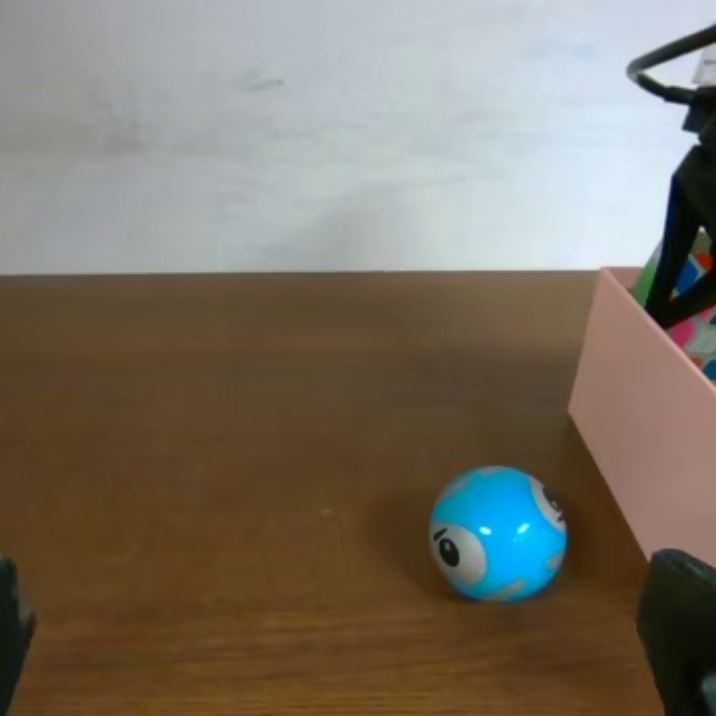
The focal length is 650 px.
If the robot grabbed at the view's centre and missed the blue ball, on which side of the blue ball did that attempt land, right or left? Left
Which way should I slide the picture under the crop box to centre the blue ball, left or right? Left
